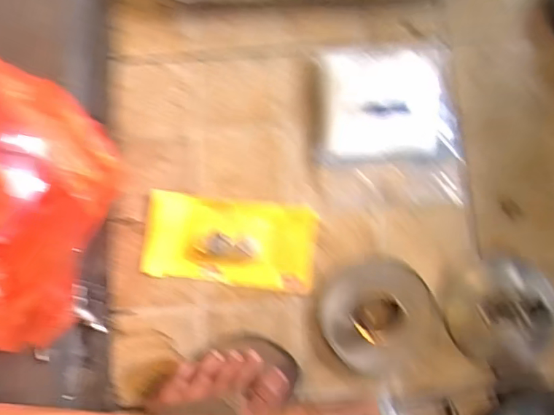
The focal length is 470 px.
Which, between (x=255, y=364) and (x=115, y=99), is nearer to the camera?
(x=255, y=364)

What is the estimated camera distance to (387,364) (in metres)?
0.478

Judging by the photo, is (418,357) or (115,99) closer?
(418,357)

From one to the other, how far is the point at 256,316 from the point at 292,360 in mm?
59

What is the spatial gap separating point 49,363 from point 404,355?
0.362 m

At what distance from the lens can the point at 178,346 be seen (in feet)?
1.630

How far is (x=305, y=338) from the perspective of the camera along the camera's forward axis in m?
0.493

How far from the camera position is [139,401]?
484 millimetres

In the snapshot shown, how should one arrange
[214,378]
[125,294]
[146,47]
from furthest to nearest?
[146,47], [125,294], [214,378]

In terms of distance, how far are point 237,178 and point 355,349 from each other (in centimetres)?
22.8

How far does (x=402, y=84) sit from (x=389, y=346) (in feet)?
0.924

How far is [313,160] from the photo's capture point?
532mm

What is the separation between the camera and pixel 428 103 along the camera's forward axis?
51.5cm

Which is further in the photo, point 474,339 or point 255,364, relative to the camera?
point 474,339

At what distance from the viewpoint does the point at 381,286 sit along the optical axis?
19.38 inches

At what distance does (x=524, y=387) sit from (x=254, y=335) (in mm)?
283

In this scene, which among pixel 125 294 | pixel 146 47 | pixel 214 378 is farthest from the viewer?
pixel 146 47

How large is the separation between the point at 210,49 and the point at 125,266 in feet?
0.926

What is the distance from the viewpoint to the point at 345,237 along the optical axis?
20.29 inches

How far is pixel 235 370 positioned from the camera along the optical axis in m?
0.464

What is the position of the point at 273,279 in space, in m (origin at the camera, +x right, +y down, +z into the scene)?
(-0.004, 0.078, 0.511)

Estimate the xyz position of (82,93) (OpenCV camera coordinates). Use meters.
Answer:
(-0.234, -0.137, 0.561)

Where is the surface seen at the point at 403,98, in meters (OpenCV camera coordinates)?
(0.139, -0.120, 0.514)
